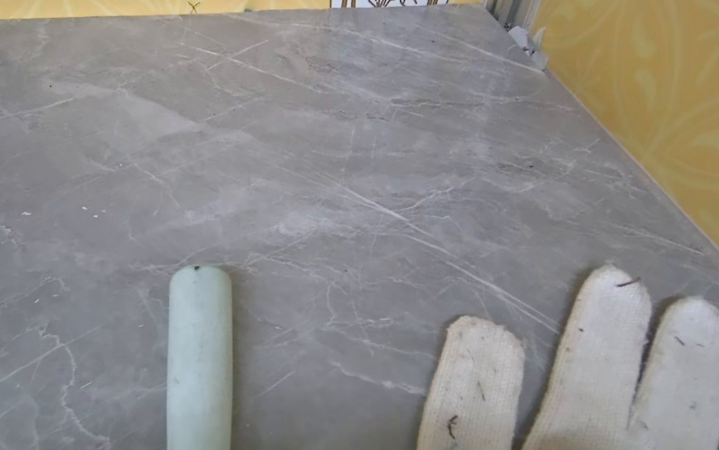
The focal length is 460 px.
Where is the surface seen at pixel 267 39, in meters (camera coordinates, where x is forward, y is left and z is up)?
(0.382, 0.078, 0.141)

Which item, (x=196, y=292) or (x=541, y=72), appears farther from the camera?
(x=541, y=72)

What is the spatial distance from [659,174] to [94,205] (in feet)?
1.251

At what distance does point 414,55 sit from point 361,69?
1.98 inches

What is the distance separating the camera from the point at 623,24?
0.395m

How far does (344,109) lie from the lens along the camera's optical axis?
0.326 metres

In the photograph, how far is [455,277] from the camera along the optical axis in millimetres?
234

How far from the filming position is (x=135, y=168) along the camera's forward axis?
0.256 metres

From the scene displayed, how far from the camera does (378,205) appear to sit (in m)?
0.263

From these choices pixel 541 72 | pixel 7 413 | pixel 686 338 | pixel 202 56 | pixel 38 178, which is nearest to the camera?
pixel 7 413

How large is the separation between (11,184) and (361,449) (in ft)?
0.748

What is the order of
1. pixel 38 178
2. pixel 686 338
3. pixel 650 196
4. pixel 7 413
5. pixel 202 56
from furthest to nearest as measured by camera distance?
pixel 202 56
pixel 650 196
pixel 38 178
pixel 686 338
pixel 7 413

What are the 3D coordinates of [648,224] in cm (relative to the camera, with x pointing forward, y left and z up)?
(28.4, -15.9, -0.1)

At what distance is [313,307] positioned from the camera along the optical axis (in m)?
0.209

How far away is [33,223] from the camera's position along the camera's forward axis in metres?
0.216

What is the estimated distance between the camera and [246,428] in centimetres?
16.6

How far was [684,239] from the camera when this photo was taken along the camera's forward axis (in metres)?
0.281

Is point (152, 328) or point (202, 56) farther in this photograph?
point (202, 56)

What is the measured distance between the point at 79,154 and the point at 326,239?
158mm

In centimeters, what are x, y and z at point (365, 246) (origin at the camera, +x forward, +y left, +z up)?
(23.9, -0.2, -1.1)

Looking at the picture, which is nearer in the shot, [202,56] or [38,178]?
[38,178]

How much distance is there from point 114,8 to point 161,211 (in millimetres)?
277

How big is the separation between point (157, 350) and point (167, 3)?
0.355 meters
